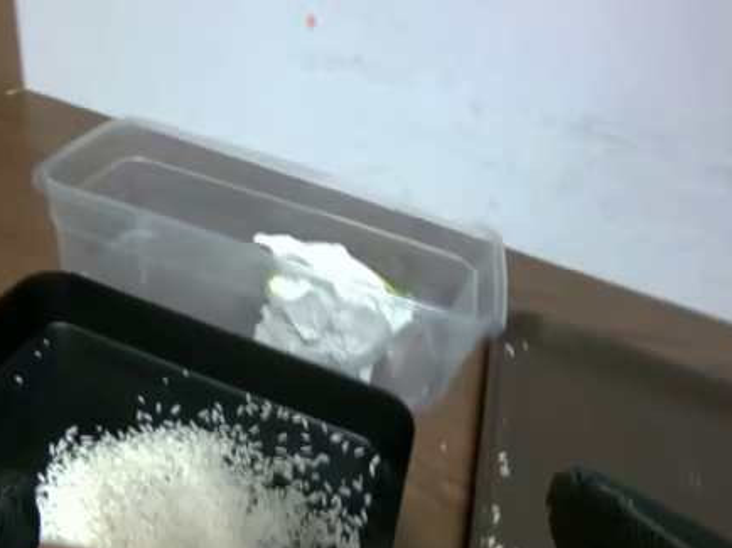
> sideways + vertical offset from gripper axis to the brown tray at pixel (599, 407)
right by 24.0 cm, then down by 18.6 cm
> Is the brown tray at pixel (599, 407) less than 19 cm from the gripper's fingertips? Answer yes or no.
no
